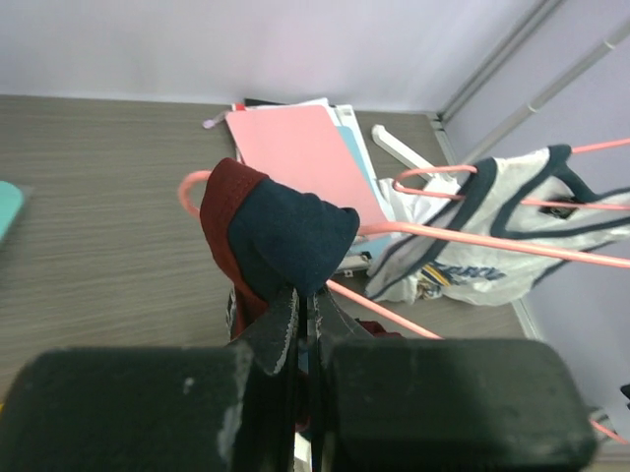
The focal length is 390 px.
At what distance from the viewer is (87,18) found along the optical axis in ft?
1.73

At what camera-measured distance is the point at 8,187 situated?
1.694 ft

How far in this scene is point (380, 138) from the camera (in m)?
0.82

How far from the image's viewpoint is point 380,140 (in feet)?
2.70

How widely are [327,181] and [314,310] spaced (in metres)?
0.61

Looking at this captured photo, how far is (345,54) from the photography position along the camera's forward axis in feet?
2.38

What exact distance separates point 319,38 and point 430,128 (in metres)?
0.38

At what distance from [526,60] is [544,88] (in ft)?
0.83

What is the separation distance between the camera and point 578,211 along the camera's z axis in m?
0.41

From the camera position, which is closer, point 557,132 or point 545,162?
point 545,162

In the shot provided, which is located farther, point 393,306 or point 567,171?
point 393,306

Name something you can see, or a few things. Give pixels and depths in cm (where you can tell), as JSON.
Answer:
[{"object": "pink hanger", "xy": [472, 239]}, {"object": "strap", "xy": [475, 189], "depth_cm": 31.8}]

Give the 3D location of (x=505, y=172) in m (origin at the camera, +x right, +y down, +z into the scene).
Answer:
(0.151, -0.052, 0.305)

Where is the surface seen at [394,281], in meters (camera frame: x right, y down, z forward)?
(0.103, 0.057, 0.507)

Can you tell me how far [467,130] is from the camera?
952 mm

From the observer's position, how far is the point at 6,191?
512mm

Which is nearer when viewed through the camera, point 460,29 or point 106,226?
point 106,226

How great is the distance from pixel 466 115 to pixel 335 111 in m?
0.36
